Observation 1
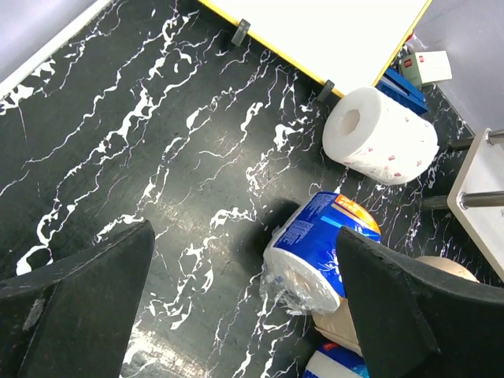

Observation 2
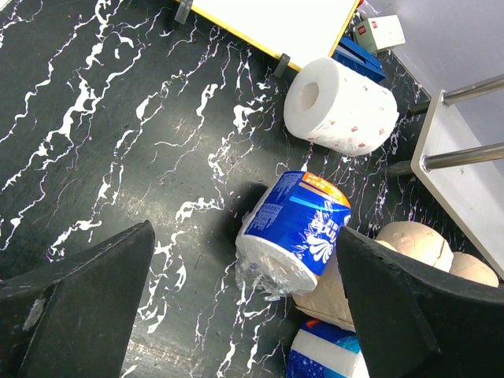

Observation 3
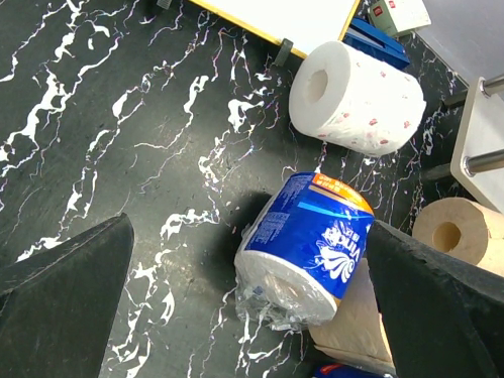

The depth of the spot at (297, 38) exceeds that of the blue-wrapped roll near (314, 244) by 122mm.
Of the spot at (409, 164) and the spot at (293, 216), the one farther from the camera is the spot at (409, 164).
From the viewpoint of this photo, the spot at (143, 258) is 360mm away.
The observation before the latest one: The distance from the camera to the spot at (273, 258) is 321mm.
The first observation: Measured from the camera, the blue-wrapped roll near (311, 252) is 328mm away.
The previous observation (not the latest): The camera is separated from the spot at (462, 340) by 60mm.
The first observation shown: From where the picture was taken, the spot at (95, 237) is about 315mm away.
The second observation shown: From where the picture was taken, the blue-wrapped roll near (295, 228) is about 323mm away.
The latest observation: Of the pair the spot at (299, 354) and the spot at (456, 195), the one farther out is the spot at (456, 195).
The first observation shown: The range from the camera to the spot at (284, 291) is 348mm.
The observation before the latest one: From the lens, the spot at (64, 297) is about 78mm away.
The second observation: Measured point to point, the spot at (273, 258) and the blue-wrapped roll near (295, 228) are 39mm apart.
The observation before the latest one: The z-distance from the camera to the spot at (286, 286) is 323mm.
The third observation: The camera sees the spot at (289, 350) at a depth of 422mm.
